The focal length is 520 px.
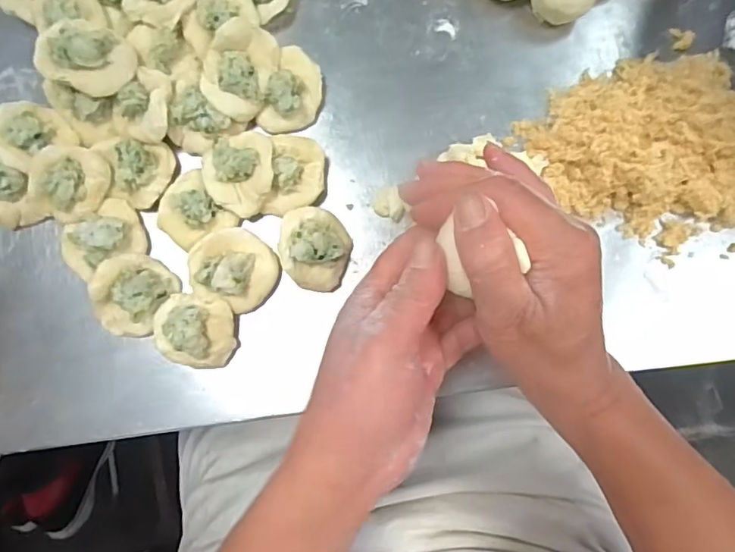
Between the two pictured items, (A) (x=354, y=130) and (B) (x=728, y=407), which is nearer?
(A) (x=354, y=130)

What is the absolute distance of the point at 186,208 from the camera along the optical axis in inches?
13.94

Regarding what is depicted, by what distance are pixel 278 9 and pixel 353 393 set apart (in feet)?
0.96

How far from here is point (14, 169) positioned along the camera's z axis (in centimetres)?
35.4

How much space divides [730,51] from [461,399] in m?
0.35

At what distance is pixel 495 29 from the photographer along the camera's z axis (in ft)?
1.30

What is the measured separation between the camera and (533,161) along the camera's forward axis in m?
0.38

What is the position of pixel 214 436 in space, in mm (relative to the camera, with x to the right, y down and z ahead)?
(-145, 152, 493)

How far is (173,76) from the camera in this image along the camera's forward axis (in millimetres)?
368

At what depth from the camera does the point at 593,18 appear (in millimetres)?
398

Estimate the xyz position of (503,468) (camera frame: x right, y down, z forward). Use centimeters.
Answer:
(11.5, 16.3, 43.9)

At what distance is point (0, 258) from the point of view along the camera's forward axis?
0.38m

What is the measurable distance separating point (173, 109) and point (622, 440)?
0.35 meters

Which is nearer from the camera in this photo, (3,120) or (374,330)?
(374,330)

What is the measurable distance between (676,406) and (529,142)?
1.07 meters

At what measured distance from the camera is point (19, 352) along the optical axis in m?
0.38

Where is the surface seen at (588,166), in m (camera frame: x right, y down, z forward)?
(0.162, -0.080, 0.380)

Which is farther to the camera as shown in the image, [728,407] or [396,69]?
[728,407]

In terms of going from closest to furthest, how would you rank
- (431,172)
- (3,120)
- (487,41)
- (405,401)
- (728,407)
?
(405,401) < (431,172) < (3,120) < (487,41) < (728,407)

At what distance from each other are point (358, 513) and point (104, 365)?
0.23 meters

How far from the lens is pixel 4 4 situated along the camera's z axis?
35.8 centimetres

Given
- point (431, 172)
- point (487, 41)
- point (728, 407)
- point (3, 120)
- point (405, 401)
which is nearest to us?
point (405, 401)

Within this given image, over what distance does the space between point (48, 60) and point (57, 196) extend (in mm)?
88
